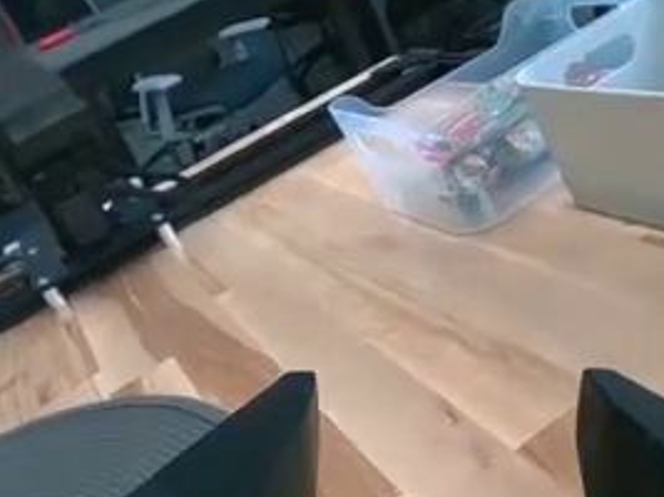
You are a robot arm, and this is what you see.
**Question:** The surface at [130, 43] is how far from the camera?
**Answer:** 109.8 cm

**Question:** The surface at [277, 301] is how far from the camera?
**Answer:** 51.7 cm

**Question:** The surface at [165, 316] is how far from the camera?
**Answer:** 57.2 cm

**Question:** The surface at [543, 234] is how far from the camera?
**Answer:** 45.0 cm

